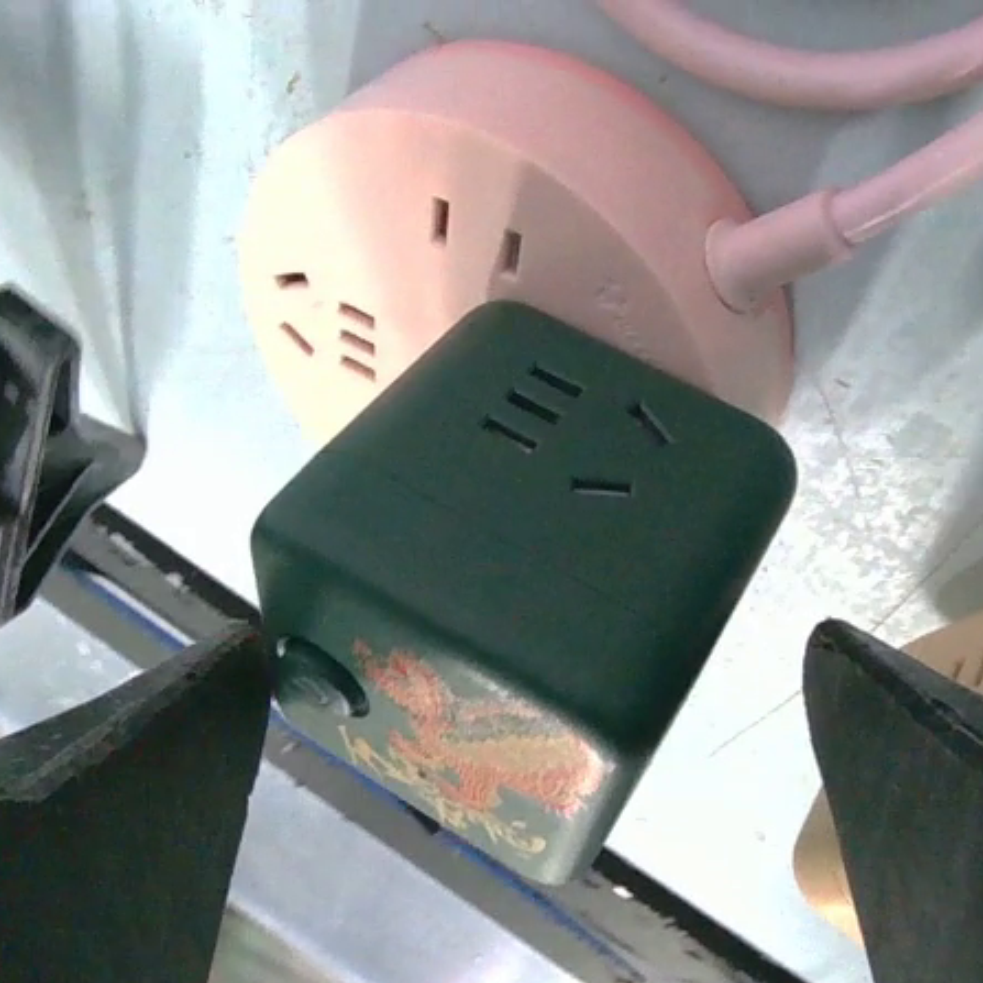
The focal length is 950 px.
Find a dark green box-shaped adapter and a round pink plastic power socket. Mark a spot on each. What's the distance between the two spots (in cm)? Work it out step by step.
Dark green box-shaped adapter: pixel (506, 548), depth ≈ 11.8 cm
Round pink plastic power socket: pixel (500, 181), depth ≈ 13.7 cm
Difference in the image plane ≈ 5.3 cm
Depth difference = 13.7 − 11.8 = 1.9 cm
Total distance = √(difference in the image plane² + depth difference²) = √(5.3² + 1.9²) = 5.6 cm
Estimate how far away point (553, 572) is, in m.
0.116
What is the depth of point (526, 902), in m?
0.410
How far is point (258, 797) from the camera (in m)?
0.523
